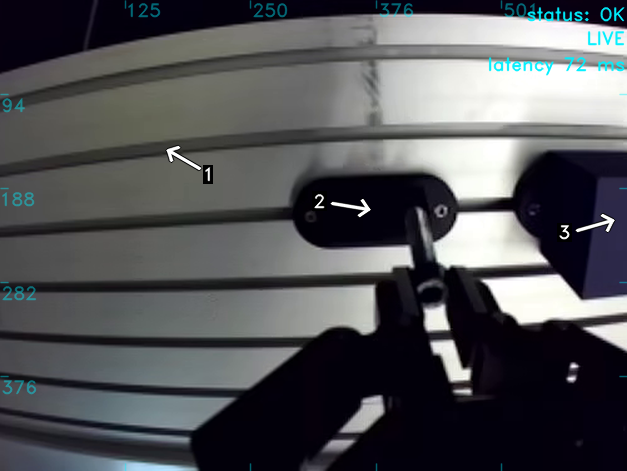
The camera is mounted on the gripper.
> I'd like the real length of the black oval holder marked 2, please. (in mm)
106 millimeters.
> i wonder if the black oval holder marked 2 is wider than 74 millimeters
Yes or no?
No.
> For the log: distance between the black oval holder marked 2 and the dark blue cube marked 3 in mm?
146 millimeters.
